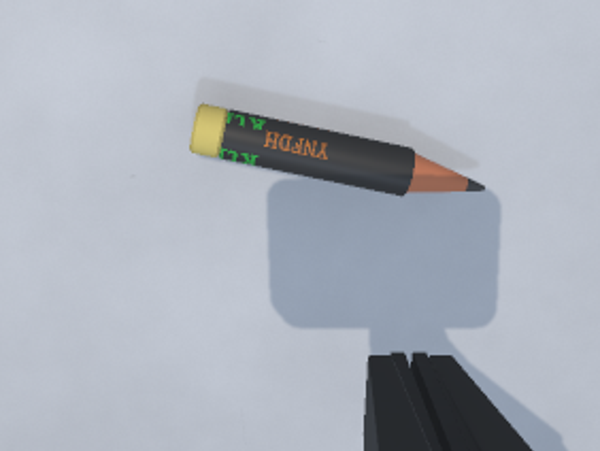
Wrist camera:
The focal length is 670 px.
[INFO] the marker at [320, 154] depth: 0.203 m.
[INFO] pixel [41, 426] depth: 0.253 m.
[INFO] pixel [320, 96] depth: 0.213 m.
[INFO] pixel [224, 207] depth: 0.225 m.
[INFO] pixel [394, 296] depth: 0.240 m.
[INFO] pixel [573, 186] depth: 0.228 m.
